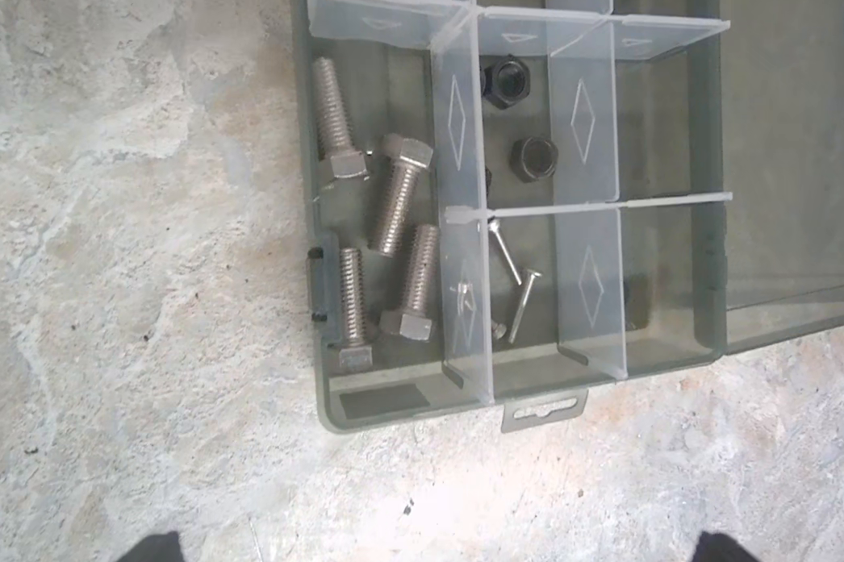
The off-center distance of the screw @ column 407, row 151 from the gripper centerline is 1.4 cm to the left.
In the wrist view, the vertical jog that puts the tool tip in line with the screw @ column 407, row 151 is 1.5 cm up.
